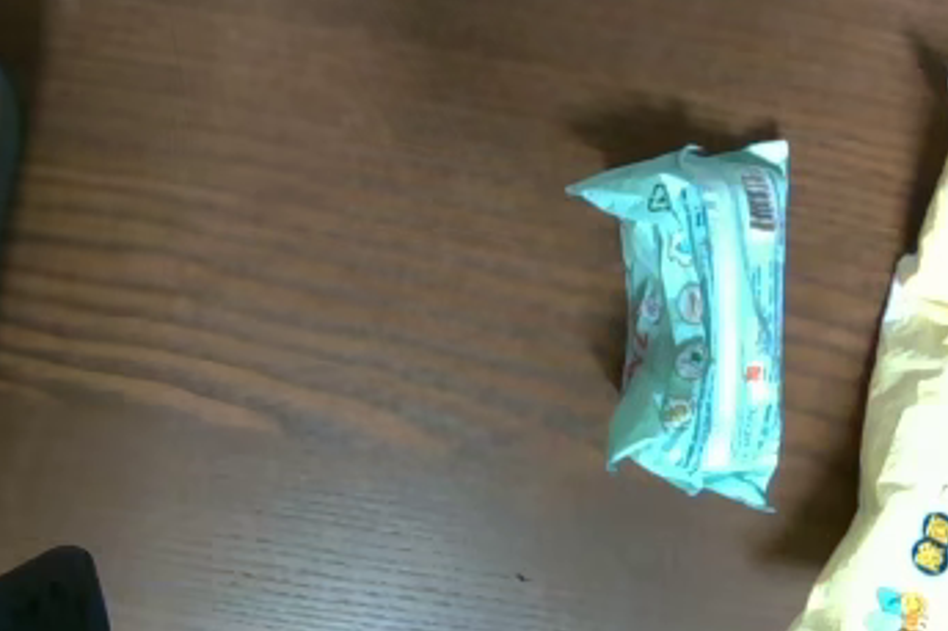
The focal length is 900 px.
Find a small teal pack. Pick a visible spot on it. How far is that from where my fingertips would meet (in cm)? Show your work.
Where the fingertips would meet: pixel (519, 602), depth ≈ 9.5 cm
Small teal pack: pixel (695, 202), depth ≈ 28.1 cm
Forward = object depth - fingertip depth = 28.1 - 9.5 = 18.6 cm
Right of the fingertips ≈ 5.3 cm
Down from the fingertips ≈ -6.0 cm
Distance = √(forward² + right² + down²) = √(18.6² + 5.3² + (-6.0)²) = 20.2 cm
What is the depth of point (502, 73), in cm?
32.3
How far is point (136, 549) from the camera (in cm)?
30.6
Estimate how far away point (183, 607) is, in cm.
30.6
